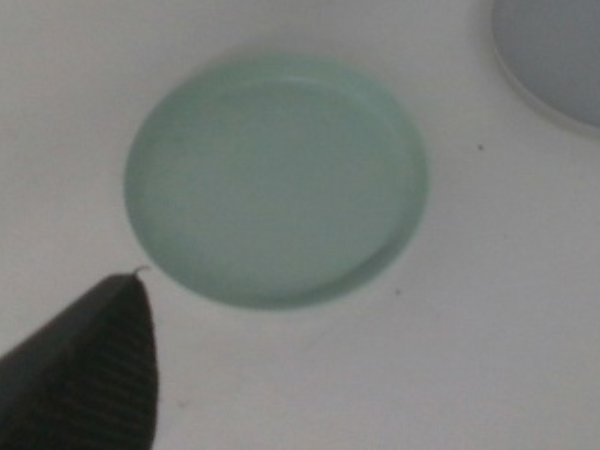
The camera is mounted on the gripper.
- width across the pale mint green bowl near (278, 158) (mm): 192
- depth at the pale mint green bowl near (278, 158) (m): 0.57
